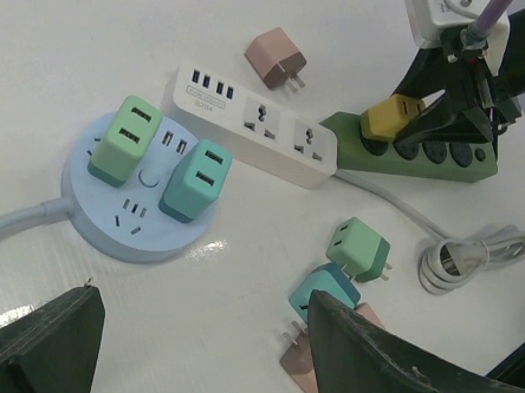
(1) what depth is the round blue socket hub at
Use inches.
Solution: 11.9 in
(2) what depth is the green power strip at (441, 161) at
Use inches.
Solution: 19.2 in
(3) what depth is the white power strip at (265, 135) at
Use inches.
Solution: 15.2 in
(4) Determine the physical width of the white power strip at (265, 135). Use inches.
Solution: 2.2 in
